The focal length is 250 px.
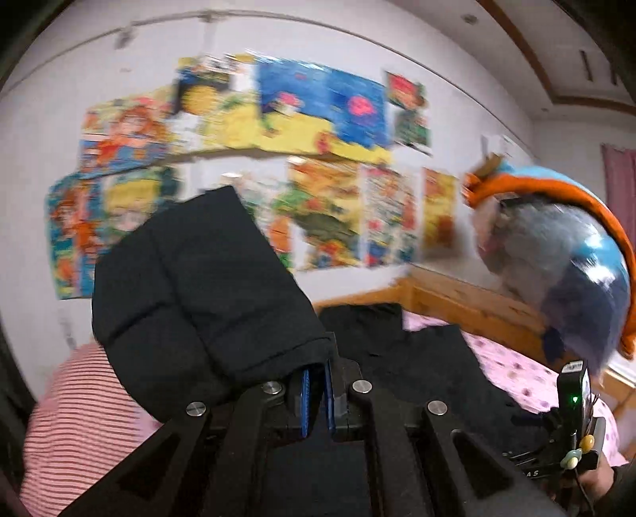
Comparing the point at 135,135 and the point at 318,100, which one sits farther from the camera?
the point at 318,100

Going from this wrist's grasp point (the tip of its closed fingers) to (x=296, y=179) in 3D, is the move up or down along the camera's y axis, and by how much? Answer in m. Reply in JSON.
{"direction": "up", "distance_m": 0.327}

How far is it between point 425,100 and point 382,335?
1013 millimetres

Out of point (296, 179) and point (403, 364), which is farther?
point (296, 179)

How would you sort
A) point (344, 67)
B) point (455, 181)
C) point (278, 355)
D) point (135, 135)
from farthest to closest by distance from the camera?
point (455, 181) → point (344, 67) → point (135, 135) → point (278, 355)

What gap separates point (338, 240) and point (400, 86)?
2.348 feet

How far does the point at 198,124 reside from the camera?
522 millimetres

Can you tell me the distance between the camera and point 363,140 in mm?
742

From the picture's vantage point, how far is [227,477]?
3.7 cm

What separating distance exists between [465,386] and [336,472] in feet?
0.947

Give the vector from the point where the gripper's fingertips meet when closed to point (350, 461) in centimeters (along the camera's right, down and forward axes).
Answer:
(5.1, 22.2, 13.7)

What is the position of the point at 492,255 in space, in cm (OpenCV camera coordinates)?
(50.5, -6.1, 55.9)

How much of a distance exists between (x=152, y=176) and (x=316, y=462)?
734 millimetres

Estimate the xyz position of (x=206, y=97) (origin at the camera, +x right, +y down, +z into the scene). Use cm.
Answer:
(-30.3, -50.3, 50.2)

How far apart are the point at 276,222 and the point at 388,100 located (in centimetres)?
65.2

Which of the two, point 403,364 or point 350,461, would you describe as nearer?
point 350,461

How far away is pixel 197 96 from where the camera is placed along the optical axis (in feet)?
1.612

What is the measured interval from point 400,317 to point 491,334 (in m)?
0.360

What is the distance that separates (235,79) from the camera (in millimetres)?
518

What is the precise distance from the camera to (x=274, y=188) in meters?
0.677

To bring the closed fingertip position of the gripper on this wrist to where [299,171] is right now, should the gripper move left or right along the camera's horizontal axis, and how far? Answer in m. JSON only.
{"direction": "left", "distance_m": 0.043}

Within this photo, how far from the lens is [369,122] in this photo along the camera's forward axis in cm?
72.9

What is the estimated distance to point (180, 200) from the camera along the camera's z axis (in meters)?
0.576

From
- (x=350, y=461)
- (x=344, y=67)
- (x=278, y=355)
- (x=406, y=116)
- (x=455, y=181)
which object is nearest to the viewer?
(x=278, y=355)

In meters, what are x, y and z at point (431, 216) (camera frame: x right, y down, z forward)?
(0.513, -0.266, 0.967)

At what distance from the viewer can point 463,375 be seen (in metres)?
0.388

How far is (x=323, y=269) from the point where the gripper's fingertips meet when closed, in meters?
0.689
